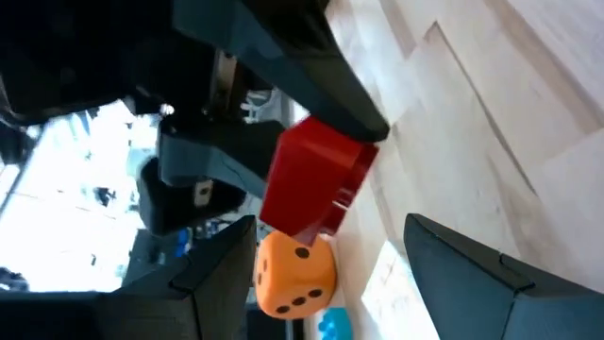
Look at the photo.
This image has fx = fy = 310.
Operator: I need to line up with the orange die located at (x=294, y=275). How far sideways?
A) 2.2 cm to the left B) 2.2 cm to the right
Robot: A
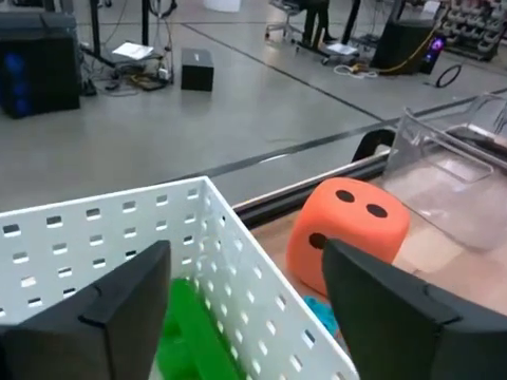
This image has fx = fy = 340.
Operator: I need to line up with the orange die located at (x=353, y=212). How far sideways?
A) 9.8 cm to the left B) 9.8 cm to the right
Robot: B
